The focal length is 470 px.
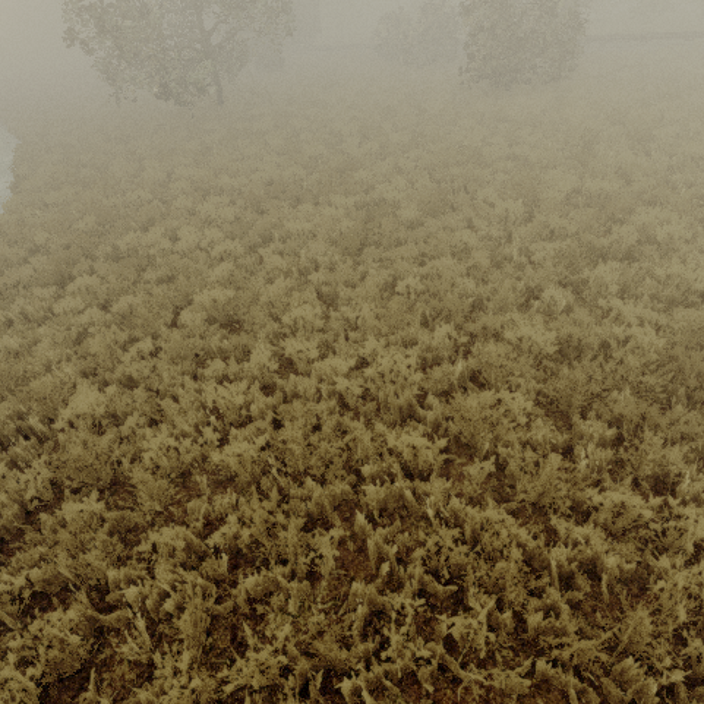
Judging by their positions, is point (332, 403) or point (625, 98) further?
point (625, 98)

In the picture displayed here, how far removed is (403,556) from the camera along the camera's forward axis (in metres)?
4.59

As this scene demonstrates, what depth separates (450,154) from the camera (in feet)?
41.0

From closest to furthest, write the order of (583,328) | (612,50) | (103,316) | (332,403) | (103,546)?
(103,546), (332,403), (583,328), (103,316), (612,50)

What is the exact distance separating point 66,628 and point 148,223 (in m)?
9.83

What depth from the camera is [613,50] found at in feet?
80.6

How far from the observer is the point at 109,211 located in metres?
12.1

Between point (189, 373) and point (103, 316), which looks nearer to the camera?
point (189, 373)

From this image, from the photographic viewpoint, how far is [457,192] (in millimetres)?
11576

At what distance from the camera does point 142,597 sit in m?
4.31

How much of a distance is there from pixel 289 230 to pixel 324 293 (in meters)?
2.78

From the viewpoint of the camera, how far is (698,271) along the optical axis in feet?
22.3

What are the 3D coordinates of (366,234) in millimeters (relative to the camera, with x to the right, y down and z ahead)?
(314, -2661, 10457)

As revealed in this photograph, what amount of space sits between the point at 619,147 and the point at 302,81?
20.8 metres

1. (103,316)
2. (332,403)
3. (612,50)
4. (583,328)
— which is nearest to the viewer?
(332,403)

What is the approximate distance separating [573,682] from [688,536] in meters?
1.59

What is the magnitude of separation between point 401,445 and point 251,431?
180 centimetres

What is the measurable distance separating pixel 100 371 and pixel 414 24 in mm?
29599

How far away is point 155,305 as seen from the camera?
804cm

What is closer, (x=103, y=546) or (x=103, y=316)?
(x=103, y=546)

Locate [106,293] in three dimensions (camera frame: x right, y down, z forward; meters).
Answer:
(-4.61, -1.11, 8.55)

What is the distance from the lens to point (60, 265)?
31.1 ft

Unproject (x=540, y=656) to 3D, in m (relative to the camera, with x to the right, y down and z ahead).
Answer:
(1.49, 2.40, 3.88)
